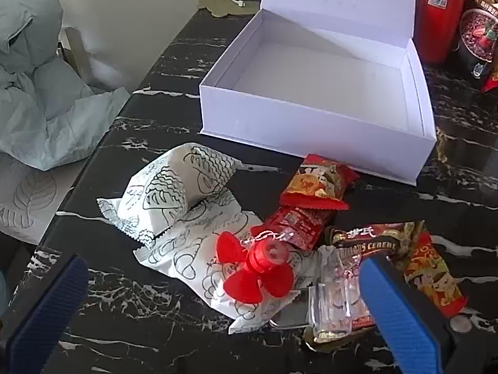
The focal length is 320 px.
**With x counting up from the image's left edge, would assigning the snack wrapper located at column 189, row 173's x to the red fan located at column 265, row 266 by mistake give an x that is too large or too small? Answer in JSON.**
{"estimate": "too small"}

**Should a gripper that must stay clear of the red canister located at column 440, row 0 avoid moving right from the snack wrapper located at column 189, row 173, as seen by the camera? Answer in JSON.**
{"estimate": "yes"}

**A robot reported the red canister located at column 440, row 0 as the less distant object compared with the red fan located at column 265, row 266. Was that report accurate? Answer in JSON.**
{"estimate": "no"}

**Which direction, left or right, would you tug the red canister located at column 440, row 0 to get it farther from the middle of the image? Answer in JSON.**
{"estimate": "right"}

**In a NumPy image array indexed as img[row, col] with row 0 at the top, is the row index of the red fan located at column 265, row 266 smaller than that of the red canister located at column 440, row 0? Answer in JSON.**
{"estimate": "no"}

